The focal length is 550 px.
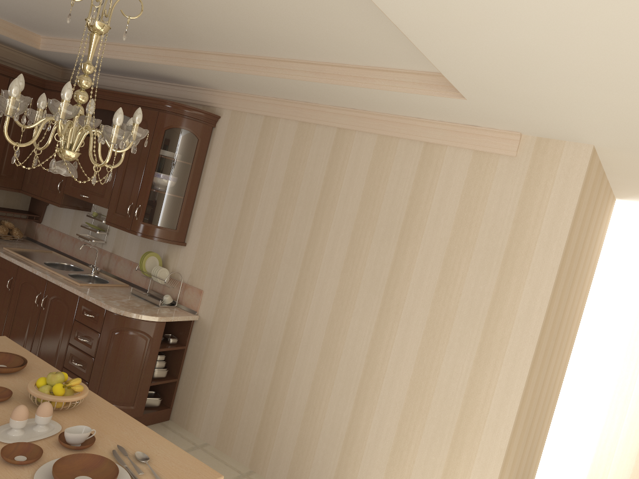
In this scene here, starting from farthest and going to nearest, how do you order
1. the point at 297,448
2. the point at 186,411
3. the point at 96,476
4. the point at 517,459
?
1. the point at 186,411
2. the point at 297,448
3. the point at 517,459
4. the point at 96,476

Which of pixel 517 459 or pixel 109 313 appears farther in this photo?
pixel 109 313

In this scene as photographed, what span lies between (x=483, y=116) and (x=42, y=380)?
7.81ft

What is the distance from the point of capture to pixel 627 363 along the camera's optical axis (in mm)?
4846

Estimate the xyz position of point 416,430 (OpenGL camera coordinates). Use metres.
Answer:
(0.56, -1.10, -3.18)

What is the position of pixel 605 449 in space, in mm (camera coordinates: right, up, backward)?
(2519, -1854, -4872)

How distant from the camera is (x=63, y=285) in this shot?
402 cm

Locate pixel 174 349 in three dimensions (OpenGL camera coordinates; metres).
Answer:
(-1.05, -0.80, -4.02)

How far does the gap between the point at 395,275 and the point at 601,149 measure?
1.30m

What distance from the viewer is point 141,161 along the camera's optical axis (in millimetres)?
4137

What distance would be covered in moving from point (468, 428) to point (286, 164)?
2032 mm

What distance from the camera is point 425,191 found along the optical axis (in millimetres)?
3278

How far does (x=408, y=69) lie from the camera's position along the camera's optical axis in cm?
272

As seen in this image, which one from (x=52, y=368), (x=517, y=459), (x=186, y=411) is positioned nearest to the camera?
(x=52, y=368)

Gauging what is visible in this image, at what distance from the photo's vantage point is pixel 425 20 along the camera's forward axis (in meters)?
1.77

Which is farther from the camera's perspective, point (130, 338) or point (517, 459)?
point (130, 338)

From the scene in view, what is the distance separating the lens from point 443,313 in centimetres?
316

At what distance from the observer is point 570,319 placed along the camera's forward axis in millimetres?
3876

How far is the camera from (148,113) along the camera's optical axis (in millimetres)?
4150

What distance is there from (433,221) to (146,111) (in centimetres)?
234

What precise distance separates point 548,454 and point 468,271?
2.99 meters

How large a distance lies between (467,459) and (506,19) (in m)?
2.33

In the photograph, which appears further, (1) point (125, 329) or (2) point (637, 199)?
(2) point (637, 199)
